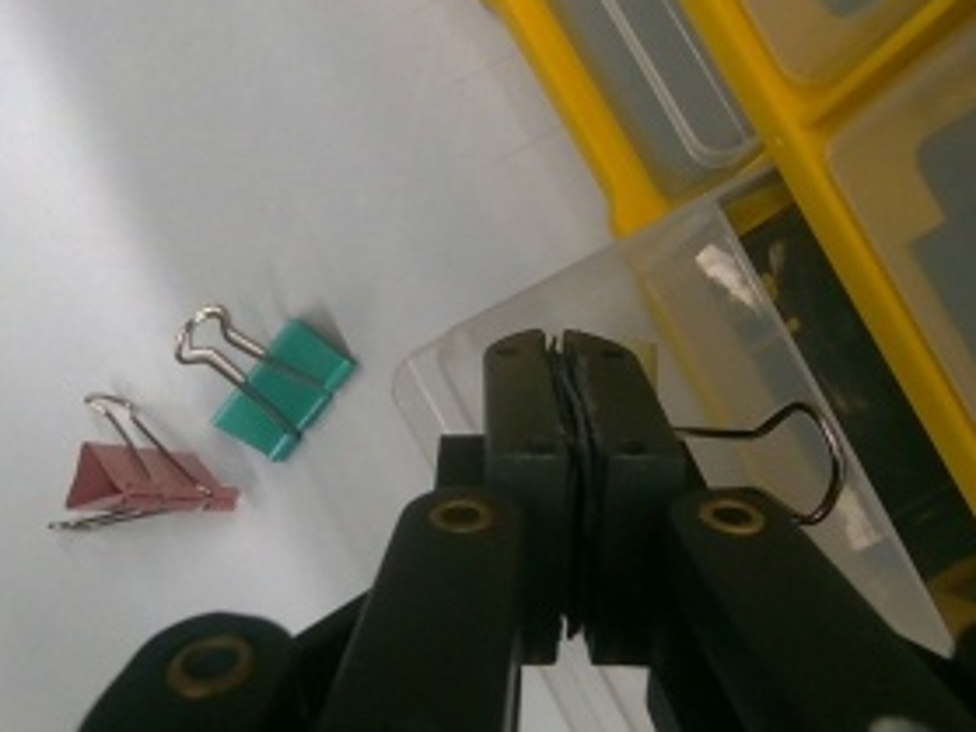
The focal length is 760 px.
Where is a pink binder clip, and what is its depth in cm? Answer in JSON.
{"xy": [134, 481], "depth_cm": 21.4}
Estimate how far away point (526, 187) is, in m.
0.265
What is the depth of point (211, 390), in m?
0.257
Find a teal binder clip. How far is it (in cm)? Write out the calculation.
Pixel: (278, 401)
Endpoints: (213, 422), (286, 324)
Span in the image = √((286 - 213)² + (422 - 324)²) = 122 px
Physical span ≈ 3.8 cm
Distance from the camera = focal length × physical span / span in the image = 760 × 3.8 / 122 = 23.7 cm
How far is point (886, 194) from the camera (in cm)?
14.2
